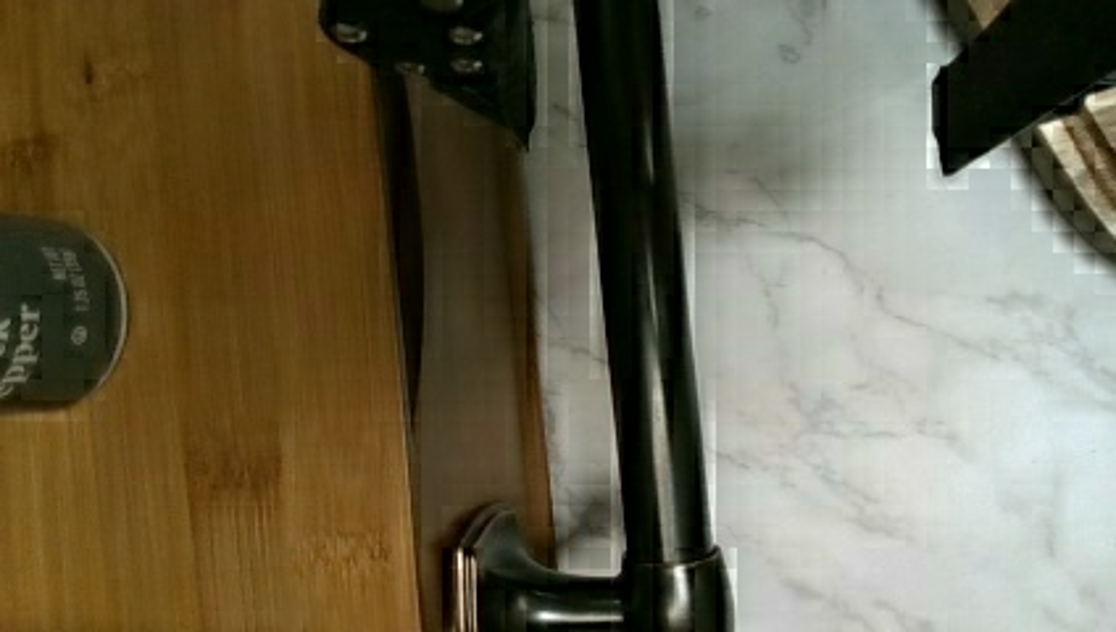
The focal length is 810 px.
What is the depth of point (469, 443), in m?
0.207
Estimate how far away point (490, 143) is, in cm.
25.9
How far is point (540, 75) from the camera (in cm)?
28.8
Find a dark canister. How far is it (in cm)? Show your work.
Location: (64, 304)
Edge pixels: (63, 225), (63, 404)
Size in pixels = 404 - 225 = 179 px
Physical size ≈ 3.7 cm
Depth = focal length × physical size / size in pixels = 810 × 3.7 / 179 = 16.7 cm
